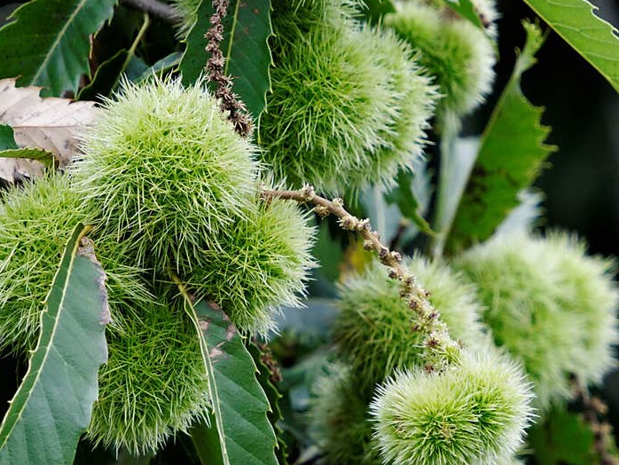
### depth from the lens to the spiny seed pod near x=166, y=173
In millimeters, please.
578 mm

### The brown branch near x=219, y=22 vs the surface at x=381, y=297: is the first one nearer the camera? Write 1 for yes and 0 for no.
1

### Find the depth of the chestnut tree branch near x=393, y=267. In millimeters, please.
611 mm

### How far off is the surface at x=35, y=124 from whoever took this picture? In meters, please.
0.616 m

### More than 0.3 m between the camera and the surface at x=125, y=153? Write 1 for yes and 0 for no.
1

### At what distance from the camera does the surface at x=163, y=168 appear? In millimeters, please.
578 mm

